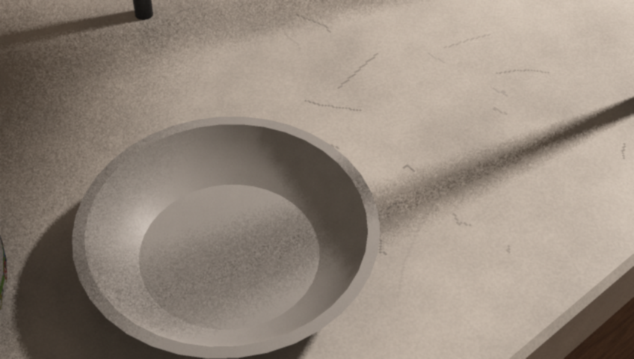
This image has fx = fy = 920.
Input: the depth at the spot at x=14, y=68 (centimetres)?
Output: about 28.5 centimetres
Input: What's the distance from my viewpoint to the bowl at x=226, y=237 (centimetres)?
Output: about 23.9 centimetres
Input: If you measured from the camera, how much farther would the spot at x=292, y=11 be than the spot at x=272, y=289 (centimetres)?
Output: about 7.9 centimetres
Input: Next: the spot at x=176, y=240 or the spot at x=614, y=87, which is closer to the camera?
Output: the spot at x=176, y=240
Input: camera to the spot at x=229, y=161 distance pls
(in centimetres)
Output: about 25.2 centimetres
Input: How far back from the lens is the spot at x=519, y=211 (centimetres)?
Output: about 25.3 centimetres
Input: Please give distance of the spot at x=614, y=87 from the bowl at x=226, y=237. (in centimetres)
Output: about 13.3 centimetres
